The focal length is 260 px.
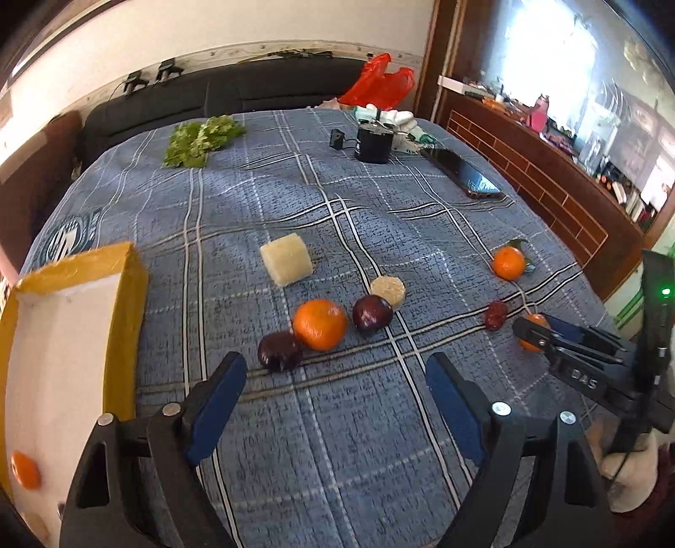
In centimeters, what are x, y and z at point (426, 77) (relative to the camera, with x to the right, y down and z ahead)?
(54.4, -125.1, 112.9)

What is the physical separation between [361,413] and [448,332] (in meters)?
0.10

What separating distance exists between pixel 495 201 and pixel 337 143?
10.33 inches

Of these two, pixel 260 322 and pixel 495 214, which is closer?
pixel 260 322

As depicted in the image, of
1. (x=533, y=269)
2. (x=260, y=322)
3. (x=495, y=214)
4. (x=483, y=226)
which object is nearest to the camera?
(x=260, y=322)

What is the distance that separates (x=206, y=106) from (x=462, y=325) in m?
1.43

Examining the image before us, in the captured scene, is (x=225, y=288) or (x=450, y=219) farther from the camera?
(x=450, y=219)

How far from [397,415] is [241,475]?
0.11 metres

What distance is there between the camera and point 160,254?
21.6 centimetres

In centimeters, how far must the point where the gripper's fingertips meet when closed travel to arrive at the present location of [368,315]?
5.2

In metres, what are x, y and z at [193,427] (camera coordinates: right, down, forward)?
(-0.043, 0.043, 0.061)

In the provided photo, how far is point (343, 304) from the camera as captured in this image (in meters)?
0.20

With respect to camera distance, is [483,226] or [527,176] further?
[527,176]

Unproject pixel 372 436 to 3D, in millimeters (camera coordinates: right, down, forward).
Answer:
(23, 97, 143)

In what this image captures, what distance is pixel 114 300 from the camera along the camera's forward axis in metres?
0.13

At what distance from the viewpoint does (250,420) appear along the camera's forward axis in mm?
143

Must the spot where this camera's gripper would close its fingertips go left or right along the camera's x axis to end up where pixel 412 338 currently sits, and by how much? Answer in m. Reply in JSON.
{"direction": "right", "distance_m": 0.059}

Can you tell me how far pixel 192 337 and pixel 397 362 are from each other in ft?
0.51

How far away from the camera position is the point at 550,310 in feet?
0.71

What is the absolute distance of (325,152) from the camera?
0.37m

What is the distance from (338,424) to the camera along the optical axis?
0.484ft

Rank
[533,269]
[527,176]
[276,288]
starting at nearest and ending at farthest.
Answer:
[276,288]
[533,269]
[527,176]

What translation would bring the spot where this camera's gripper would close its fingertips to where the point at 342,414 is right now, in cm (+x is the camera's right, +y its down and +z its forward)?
(0.4, 4.9, 2.1)

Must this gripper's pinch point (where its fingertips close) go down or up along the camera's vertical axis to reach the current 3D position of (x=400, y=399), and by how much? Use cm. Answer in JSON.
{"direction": "down", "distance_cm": 4.4}

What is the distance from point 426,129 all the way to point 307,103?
0.94m

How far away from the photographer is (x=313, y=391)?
0.524 feet

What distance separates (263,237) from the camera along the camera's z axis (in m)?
0.23
